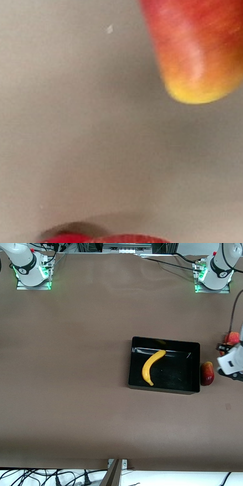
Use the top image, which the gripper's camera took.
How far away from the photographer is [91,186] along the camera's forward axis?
34.6 cm

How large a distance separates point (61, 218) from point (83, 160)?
58 mm

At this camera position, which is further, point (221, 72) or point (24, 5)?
point (24, 5)

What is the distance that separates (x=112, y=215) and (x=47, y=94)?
106 millimetres

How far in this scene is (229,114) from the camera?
31.1 centimetres

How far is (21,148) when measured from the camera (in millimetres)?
333

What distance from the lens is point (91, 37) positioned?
291mm

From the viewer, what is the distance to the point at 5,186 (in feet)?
1.152

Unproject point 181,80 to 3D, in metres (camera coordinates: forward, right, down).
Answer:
(0.252, 0.031, -0.021)

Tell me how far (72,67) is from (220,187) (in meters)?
0.133

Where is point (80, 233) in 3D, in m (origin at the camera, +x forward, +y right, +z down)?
(0.368, -0.032, 0.087)

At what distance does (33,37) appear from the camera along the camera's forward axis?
293 millimetres

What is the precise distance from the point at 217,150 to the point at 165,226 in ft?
0.251

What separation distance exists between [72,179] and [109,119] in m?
0.056

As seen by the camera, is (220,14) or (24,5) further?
(24,5)

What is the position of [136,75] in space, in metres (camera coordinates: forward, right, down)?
(0.301, 0.010, -0.028)

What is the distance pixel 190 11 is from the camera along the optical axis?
226mm

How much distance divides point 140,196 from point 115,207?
0.85 inches

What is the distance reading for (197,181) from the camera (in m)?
0.338

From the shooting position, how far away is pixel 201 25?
0.753 feet
